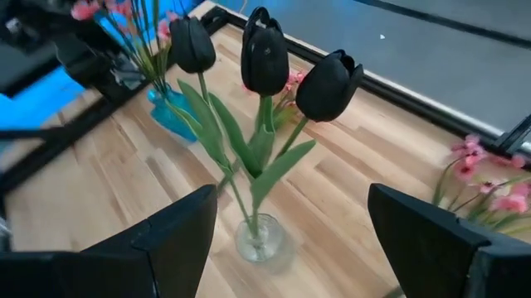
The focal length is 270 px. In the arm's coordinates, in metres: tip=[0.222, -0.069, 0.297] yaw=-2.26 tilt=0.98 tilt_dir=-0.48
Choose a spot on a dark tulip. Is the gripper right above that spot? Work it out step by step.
Dark tulip: pixel (330, 83)
Going straight down, the gripper lands at: (348, 287)
Offset right in the picture ≈ 0.021 m (measured in the arm's xy plane; from this camera angle, the point appears left of the landing spot)
Offset up in the picture ≈ 0.075 m
Picture right, in the arm's axes = (cos(yaw), sin(yaw)) = (cos(-2.26), sin(-2.26)) = (-0.636, -0.772)
Picture up, in the arm's axes = (-sin(yaw), cos(yaw)) = (0.772, -0.636)
Move = offset right × picture right + offset up × picture up = 0.021 × (-0.636, -0.772) + 0.075 × (0.772, -0.636) = (0.045, -0.064) m
Goal = tip + move = (0.222, -0.069) + (0.045, -0.064) = (0.267, -0.133) m
Distance to move = √(0.045² + (-0.064)²) = 0.078 m
Lined up (within 0.02 m)? 0.078 ≥ 0.02, so no
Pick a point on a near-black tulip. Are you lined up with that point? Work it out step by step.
Near-black tulip: pixel (192, 46)
Going straight down, the gripper lands at: (348, 287)
Offset right in the picture ≈ -0.080 m
Offset up in the picture ≈ 0.144 m
Picture right, in the arm's axes = (cos(yaw), sin(yaw)) = (cos(-2.26), sin(-2.26)) = (-0.636, -0.772)
Picture up, in the arm's axes = (-sin(yaw), cos(yaw)) = (0.772, -0.636)
Move = offset right × picture right + offset up × picture up = -0.080 × (-0.636, -0.772) + 0.144 × (0.772, -0.636) = (0.162, -0.030) m
Goal = tip + move = (0.222, -0.069) + (0.162, -0.030) = (0.384, -0.099) m
Distance to move = √(0.162² + (-0.030)²) = 0.165 m
Lined up (within 0.02 m)? 0.165 ≥ 0.02, so no
